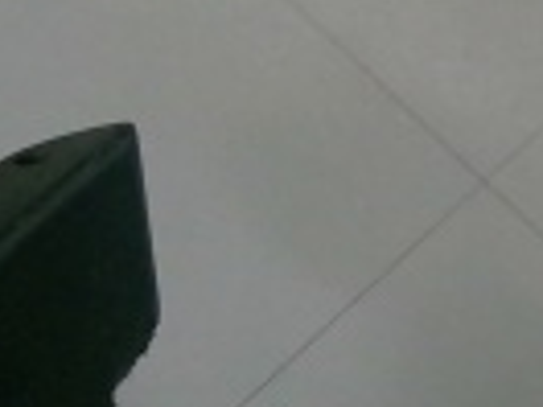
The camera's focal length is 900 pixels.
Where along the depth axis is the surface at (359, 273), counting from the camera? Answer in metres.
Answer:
Roughly 0.182 metres.
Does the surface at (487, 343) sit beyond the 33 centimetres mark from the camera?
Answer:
no
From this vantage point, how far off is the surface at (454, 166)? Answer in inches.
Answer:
Depth: 7.3 inches.
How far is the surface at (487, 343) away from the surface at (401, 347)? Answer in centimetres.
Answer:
Looks like 1.7 centimetres.
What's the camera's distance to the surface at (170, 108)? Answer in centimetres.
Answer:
About 20.4 centimetres.
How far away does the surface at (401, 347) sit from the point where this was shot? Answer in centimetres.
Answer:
Its depth is about 17.4 centimetres.
